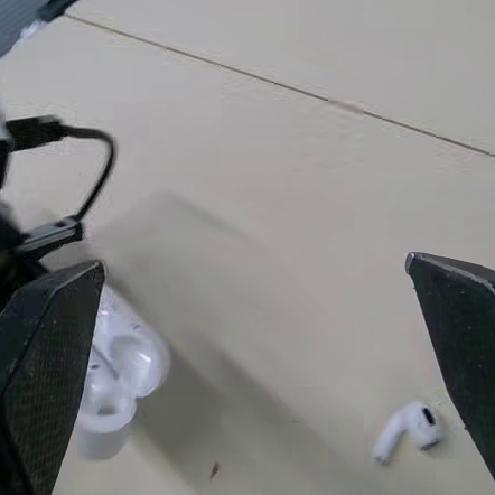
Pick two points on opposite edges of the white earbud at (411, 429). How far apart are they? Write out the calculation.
Actual size ≈ 3.0 cm
Edge pixels: (373, 449), (437, 417)
Apparent size = √((437 − 373)² + (449 − 417)²) = 72 px
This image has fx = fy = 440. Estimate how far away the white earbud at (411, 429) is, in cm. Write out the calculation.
Depth = focal length × actual size / apparent size = 440 × 3.0 / 72 = 18.3 cm
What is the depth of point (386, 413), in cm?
18.9
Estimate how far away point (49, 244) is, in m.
0.221
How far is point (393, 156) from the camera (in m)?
0.280
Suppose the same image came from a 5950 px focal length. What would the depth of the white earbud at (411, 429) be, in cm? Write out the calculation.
Depth = focal length × actual size / apparent size = 5950 × 3.0 / 72 = 247.9 cm
